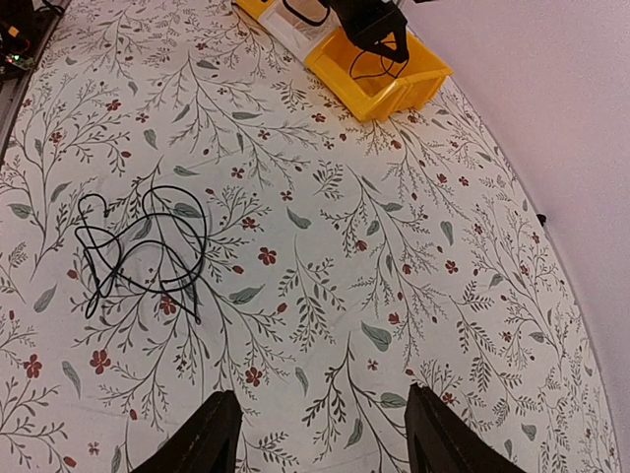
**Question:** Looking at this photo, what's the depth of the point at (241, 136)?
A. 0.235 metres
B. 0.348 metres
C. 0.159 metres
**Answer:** B

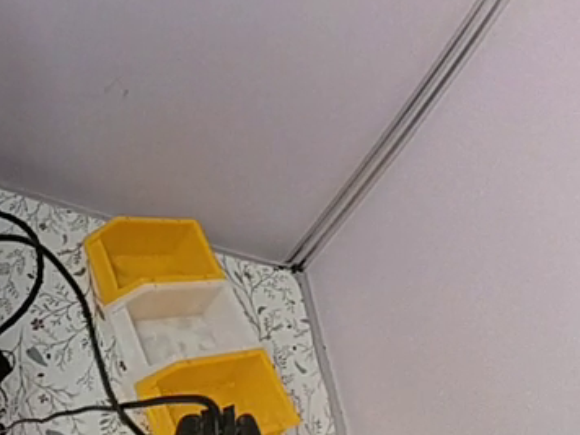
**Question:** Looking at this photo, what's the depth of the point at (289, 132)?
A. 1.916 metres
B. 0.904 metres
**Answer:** B

